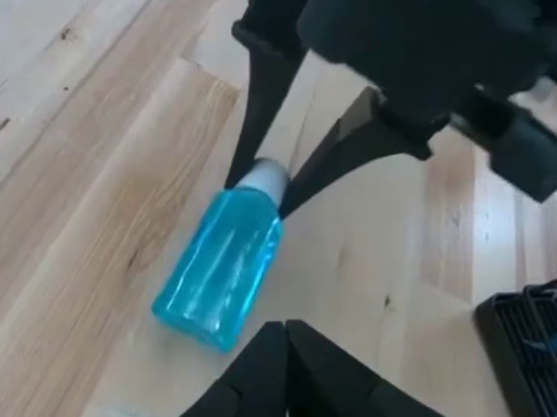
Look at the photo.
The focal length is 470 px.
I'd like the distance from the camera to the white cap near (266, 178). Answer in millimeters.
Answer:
approx. 213 mm
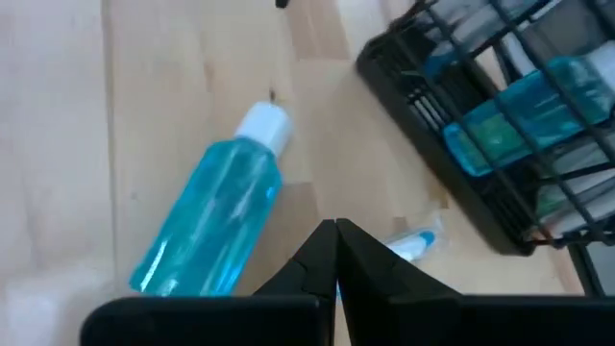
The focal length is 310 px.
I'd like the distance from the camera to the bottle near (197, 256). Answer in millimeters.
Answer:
approx. 114 mm
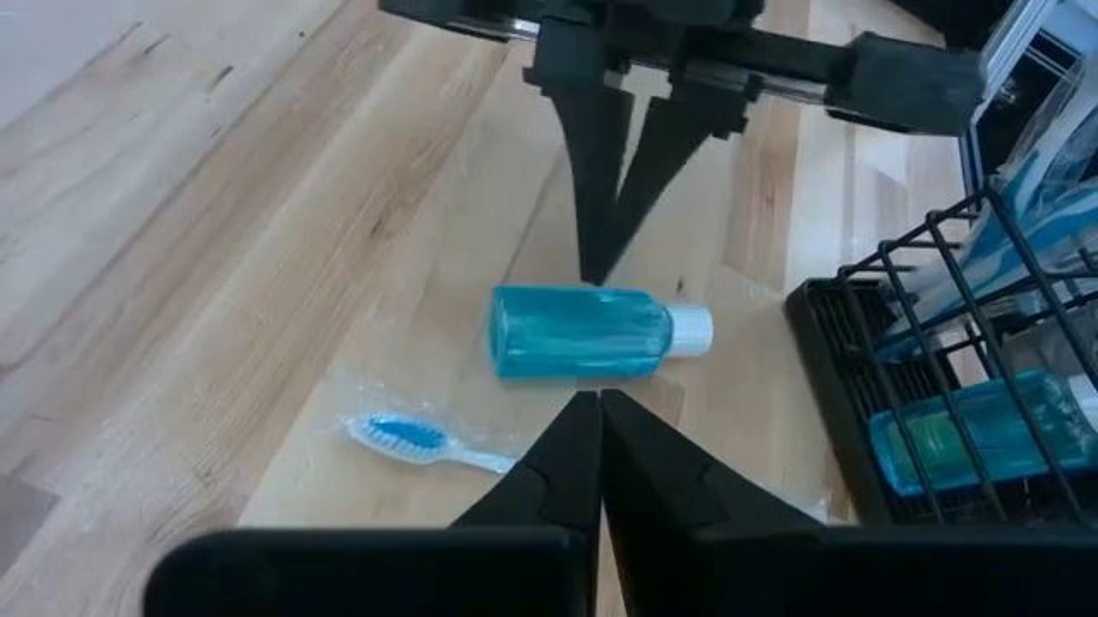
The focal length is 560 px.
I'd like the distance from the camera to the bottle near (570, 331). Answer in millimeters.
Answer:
approx. 208 mm
